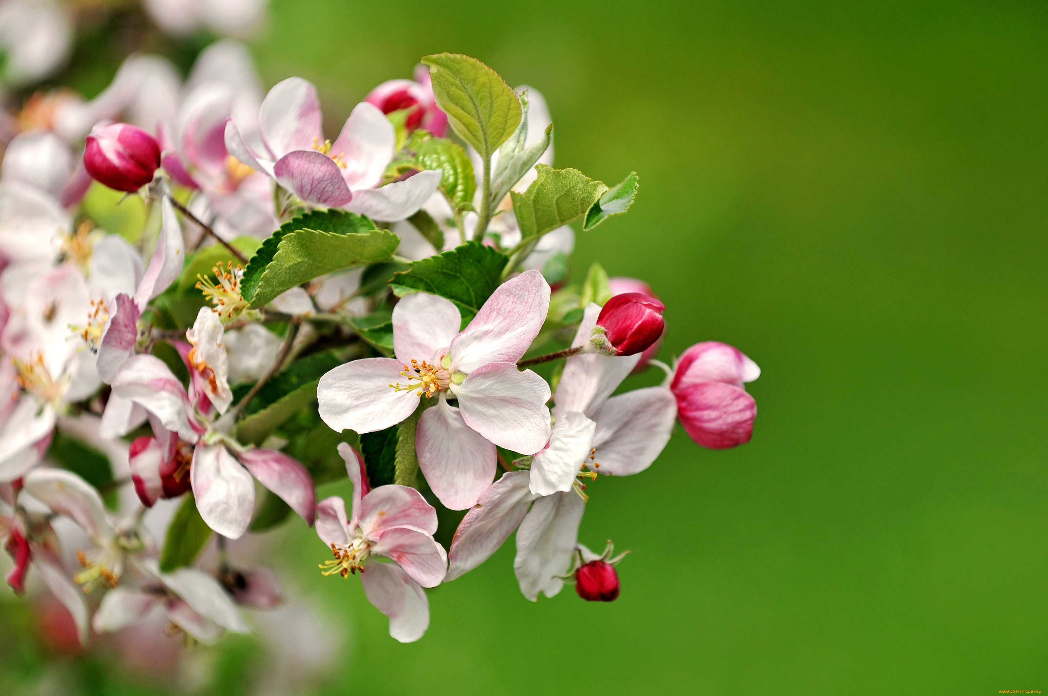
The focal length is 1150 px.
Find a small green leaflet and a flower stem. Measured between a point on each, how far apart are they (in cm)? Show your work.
Small green leaflet: pixel (312, 253), depth ≈ 18.8 cm
Flower stem: pixel (208, 230), depth ≈ 20.6 cm
Gap in the image plane ≈ 2.3 cm
Depth gap = 20.6 − 18.8 = 1.8 cm
Total distance = √(gap in the image plane² + depth gap²) = √(2.3² + 1.8²) = 2.9 cm
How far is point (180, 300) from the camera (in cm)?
22.7
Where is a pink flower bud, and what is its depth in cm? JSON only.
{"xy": [715, 394], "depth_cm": 20.7}
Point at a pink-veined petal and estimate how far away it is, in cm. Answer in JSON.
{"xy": [453, 456], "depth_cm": 19.4}
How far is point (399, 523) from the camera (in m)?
0.19
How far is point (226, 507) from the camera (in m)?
0.20
